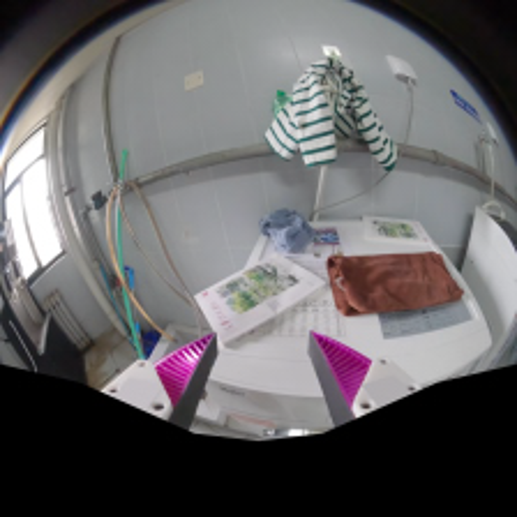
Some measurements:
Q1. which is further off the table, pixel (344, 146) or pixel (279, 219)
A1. Pixel (344, 146).

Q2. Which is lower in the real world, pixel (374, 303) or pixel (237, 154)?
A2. Pixel (374, 303).

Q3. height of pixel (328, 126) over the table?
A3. 31.2 cm.

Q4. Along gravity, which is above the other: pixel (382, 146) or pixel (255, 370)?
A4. Pixel (382, 146).

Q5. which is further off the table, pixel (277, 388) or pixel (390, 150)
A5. Pixel (390, 150).

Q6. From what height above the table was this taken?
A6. 27.5 cm.

